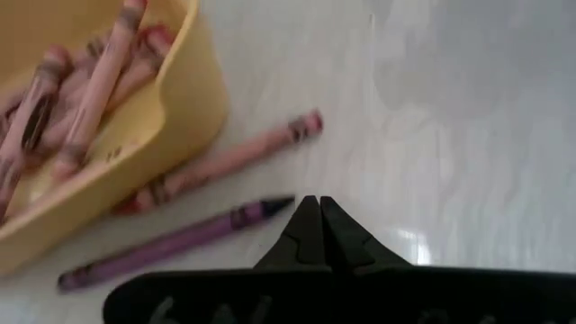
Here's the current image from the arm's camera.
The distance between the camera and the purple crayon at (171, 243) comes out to 14.1 cm.
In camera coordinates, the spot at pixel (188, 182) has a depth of 15.0 cm.
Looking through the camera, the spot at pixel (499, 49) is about 17.3 cm away.
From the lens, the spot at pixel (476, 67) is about 17.1 cm away.
